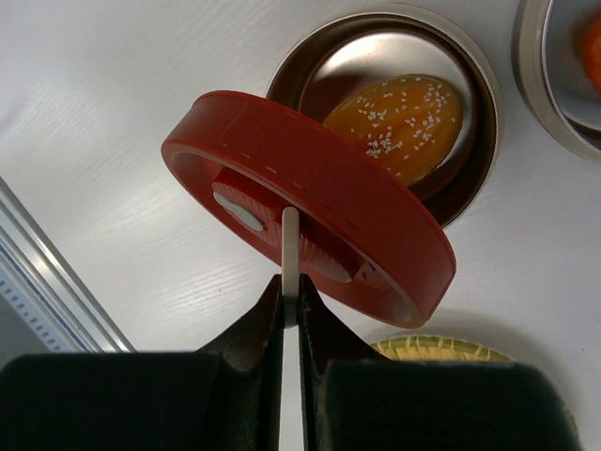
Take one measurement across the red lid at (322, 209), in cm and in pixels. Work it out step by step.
Real size: about 10.0 cm
Endpoints: (186, 115), (443, 293)
Apparent size = sqrt((443 - 186)^2 + (293 - 115)^2) = 313 px
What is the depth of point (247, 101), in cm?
10.3
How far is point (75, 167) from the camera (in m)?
0.31
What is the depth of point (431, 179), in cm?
18.9
